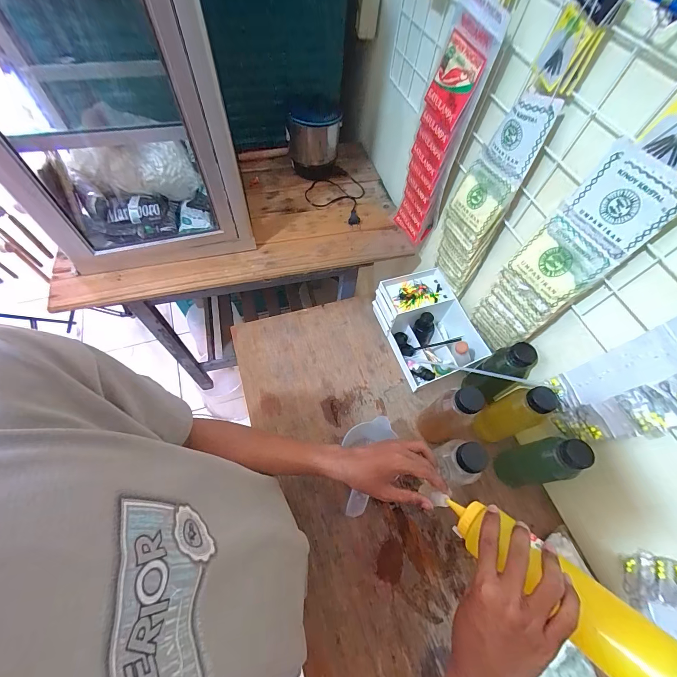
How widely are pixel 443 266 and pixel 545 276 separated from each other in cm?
27.3

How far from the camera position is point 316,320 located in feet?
2.445

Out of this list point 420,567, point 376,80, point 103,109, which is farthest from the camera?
point 376,80

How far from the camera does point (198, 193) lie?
662 millimetres

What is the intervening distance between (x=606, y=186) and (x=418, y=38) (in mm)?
448

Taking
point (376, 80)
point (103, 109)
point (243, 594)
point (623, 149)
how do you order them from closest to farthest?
point (243, 594)
point (623, 149)
point (103, 109)
point (376, 80)

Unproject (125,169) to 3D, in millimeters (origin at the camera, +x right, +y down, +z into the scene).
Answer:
(-434, -343, 649)

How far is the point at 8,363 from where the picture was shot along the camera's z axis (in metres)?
0.178

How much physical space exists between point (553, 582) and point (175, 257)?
76.6 cm

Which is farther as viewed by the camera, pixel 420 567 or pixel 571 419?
pixel 420 567

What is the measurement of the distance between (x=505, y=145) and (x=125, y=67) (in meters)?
0.651

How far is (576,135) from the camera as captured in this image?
0.384 m

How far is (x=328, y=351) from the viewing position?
0.705 meters

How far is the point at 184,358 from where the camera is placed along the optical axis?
0.948 metres

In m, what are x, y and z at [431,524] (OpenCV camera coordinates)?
(0.163, 0.326, 0.561)

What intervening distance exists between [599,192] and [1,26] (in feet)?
3.172

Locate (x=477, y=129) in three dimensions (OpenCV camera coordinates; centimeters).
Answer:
(22.6, -34.1, 52.0)

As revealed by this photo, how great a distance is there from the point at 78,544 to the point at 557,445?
0.559m

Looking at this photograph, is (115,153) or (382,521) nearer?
(382,521)

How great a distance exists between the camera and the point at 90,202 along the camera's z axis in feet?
1.991

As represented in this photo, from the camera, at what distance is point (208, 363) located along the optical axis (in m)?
1.051

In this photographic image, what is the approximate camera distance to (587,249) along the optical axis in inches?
15.08

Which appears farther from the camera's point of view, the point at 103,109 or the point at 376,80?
the point at 376,80
